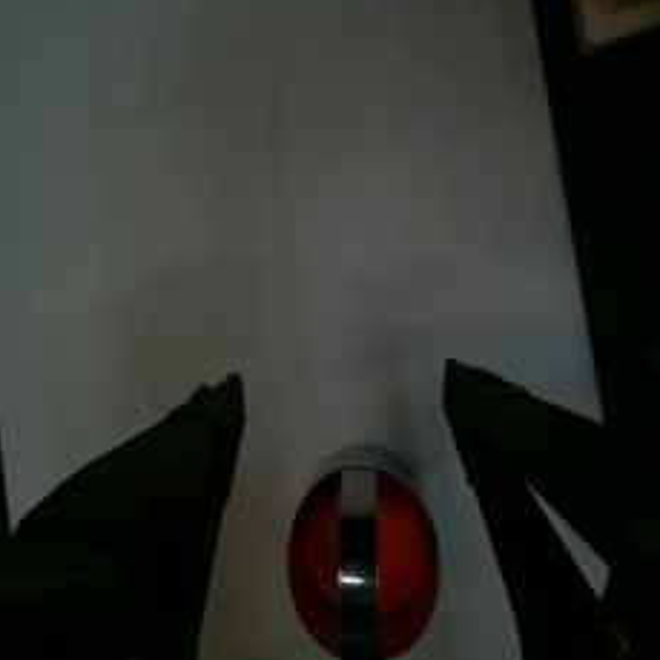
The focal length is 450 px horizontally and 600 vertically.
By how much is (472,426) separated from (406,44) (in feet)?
0.447

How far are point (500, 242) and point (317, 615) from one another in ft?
0.447

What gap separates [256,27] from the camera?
206 millimetres

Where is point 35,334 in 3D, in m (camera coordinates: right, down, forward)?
(-0.139, 0.002, 0.207)

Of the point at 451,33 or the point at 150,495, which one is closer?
the point at 150,495

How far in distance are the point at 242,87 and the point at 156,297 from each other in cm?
8.2

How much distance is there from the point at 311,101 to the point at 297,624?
0.564ft

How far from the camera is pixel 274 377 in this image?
0.646 feet

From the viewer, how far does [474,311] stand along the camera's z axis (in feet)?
0.629

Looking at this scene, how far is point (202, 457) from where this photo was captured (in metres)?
0.106

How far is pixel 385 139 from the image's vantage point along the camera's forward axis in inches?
7.82

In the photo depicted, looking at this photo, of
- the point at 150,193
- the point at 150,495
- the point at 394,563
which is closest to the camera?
the point at 150,495

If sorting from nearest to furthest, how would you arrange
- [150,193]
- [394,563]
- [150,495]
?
[150,495], [394,563], [150,193]

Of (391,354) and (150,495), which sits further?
(391,354)

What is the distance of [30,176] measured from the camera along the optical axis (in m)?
0.211

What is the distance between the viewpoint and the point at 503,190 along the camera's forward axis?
19.3cm

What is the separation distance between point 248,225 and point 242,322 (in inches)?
1.30

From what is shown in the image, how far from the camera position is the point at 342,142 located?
20.0cm

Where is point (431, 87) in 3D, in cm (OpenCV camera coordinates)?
(4.5, -8.0, 19.8)

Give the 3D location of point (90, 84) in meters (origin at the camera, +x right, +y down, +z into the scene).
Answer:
(-0.115, -0.088, 0.211)

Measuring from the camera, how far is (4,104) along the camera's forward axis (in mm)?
214

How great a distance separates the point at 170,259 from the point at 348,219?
82 mm

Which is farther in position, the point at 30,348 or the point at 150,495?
the point at 30,348
